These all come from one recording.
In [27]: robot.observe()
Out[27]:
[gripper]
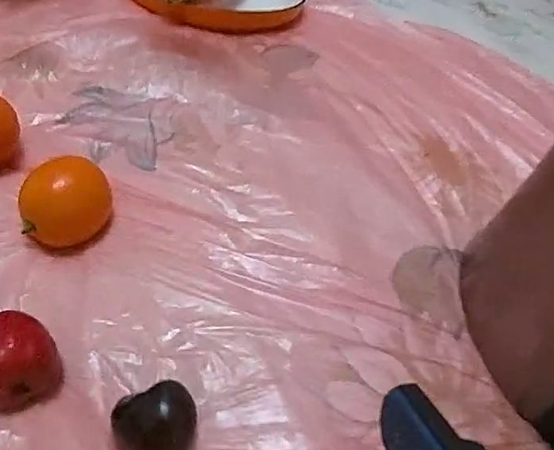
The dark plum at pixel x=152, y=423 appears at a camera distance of 13.7 cm.
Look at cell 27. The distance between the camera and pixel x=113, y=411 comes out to 14.1 cm.
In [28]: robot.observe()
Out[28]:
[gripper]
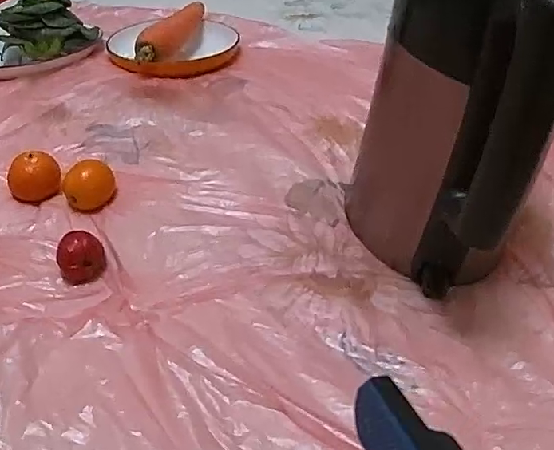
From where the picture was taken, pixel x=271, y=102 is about 50.6 cm away.
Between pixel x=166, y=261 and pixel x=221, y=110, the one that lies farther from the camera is pixel x=221, y=110.
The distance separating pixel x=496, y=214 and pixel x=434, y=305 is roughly 10.3 cm.
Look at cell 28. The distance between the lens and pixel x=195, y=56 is 57.7 cm.
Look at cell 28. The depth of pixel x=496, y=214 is 24.4 cm.
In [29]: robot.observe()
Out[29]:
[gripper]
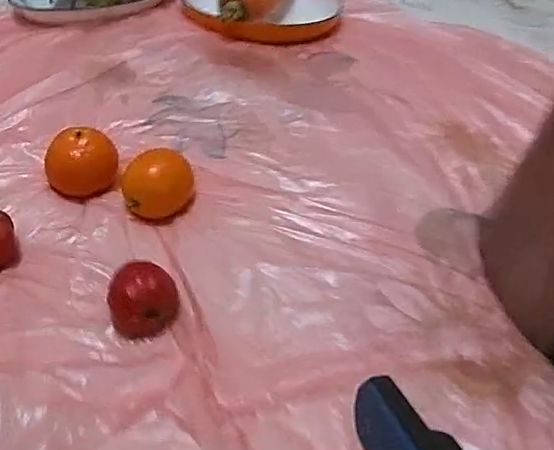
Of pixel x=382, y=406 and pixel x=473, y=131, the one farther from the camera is pixel x=473, y=131.
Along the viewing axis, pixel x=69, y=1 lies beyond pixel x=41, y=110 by 16.2 cm.
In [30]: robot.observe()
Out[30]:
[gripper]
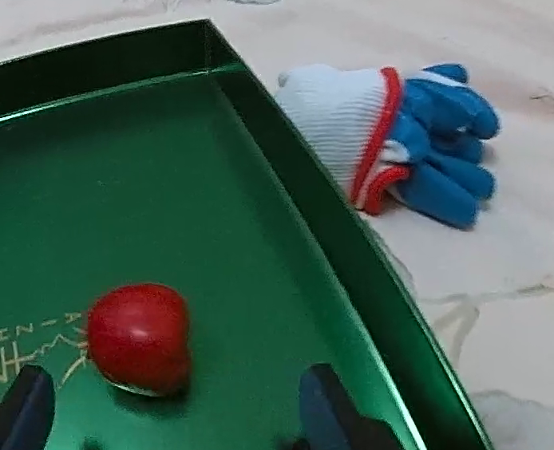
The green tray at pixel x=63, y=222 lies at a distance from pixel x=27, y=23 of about 18.3 cm.
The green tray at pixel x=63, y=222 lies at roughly 18.4 cm from the camera.
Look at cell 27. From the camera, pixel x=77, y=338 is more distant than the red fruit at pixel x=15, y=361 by 2.9 cm.
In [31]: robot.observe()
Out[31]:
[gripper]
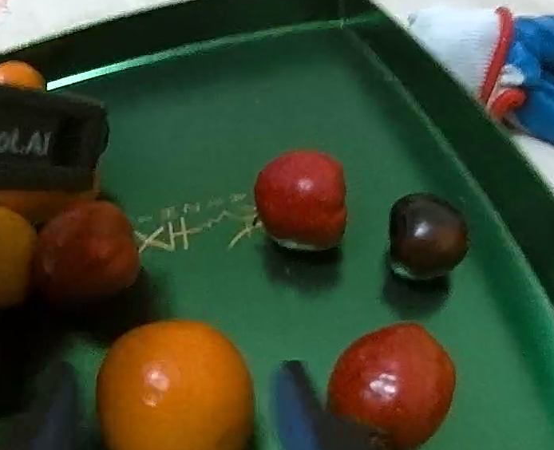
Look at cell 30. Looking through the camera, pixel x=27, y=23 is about 27.9 cm away.
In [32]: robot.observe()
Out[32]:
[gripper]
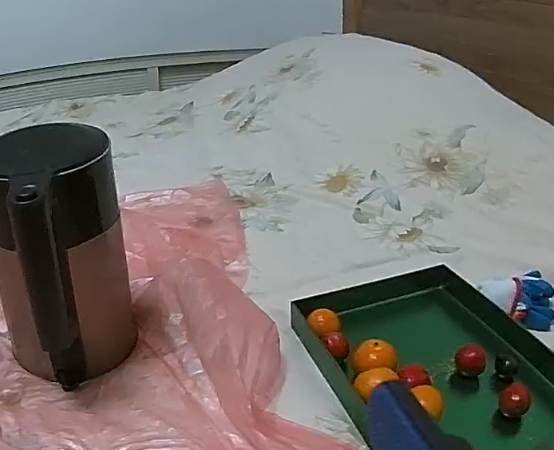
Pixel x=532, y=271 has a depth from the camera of 59.8 cm.
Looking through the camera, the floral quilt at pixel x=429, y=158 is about 89.5 cm away.
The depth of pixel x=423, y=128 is 95.4 cm.
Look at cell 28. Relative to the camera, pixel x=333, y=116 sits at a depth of 49.7 cm.
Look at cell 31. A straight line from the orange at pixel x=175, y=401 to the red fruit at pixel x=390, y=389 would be 5.0 cm long.
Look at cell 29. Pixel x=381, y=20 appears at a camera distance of 51.5 cm.
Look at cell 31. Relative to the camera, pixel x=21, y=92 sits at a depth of 7.8 cm.
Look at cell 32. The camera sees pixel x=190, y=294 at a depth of 52.0 cm.
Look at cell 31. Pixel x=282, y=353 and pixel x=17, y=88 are 10.5 cm apart.
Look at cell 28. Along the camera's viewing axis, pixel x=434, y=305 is 32.7 cm out.
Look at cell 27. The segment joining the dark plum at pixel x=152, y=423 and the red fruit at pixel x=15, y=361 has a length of 4.9 cm.
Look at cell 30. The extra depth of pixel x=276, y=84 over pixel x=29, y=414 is 17.1 cm.
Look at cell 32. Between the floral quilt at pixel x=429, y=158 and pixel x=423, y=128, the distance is 9.1 cm.
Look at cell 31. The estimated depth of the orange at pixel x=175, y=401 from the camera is 9.6 cm.
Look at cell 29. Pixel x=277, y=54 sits 42.2 cm from the camera.
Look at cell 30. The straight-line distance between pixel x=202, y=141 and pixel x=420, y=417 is 15.0 cm.
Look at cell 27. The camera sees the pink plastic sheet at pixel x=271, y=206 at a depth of 23.7 cm.
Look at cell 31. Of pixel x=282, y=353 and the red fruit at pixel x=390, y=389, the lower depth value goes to the red fruit at pixel x=390, y=389.
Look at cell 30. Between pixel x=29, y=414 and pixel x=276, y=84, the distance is 21.2 cm.
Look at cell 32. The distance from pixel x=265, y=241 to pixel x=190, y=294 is 22.3 cm.
